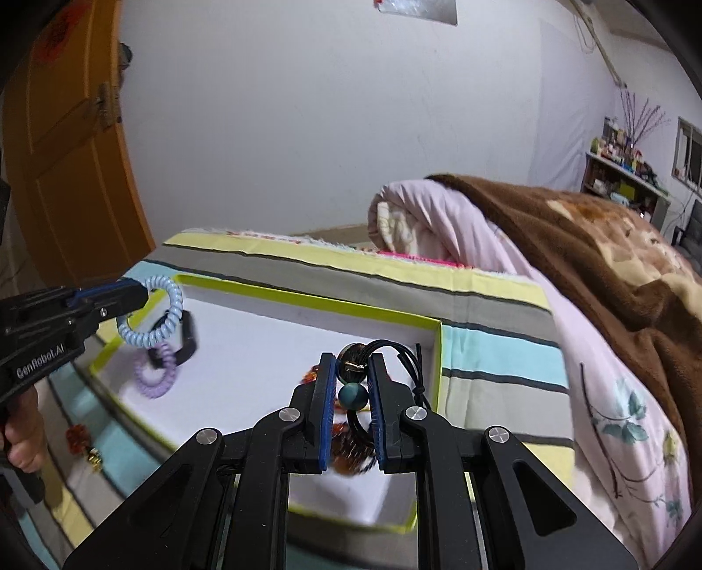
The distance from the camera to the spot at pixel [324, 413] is three inches.
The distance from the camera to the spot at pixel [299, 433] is three inches.
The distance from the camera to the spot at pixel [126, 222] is twenty-nine inches.
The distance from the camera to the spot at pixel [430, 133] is forty-three inches.
